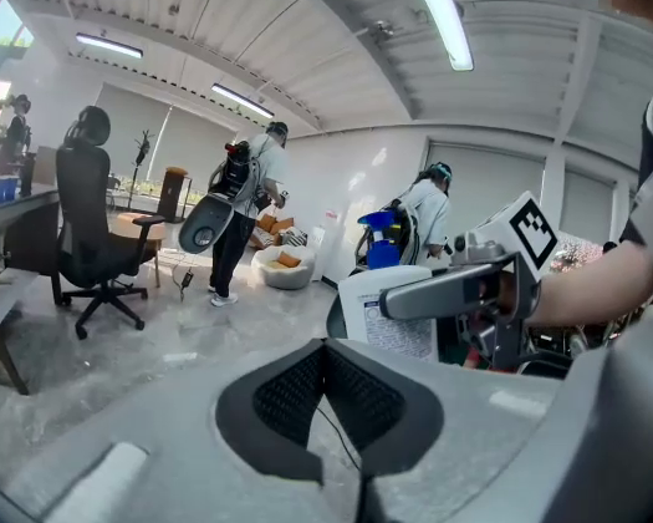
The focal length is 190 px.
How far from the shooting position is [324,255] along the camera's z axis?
3124mm

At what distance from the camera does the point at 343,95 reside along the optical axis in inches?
89.48

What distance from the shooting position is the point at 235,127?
387.3 centimetres

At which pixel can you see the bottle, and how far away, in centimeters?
[358, 320], 14.7 centimeters

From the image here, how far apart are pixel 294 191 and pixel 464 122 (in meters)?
3.275

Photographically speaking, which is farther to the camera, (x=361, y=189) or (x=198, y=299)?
(x=361, y=189)

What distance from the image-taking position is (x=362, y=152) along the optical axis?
9.377ft

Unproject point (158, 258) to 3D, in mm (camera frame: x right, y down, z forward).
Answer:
(-2021, -7, 1833)

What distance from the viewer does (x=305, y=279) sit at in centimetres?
256.5

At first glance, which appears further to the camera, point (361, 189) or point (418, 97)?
point (361, 189)

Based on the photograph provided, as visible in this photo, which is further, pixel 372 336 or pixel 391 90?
pixel 391 90

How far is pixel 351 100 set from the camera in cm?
233.7

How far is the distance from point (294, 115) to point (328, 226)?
2199 millimetres

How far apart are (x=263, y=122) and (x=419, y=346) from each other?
5497mm

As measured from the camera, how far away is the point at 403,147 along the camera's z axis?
2416 millimetres

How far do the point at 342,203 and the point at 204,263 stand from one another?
7.527 ft

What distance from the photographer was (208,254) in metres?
2.559

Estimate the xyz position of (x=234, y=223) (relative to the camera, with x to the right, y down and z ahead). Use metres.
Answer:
(-0.738, -0.298, 1.402)
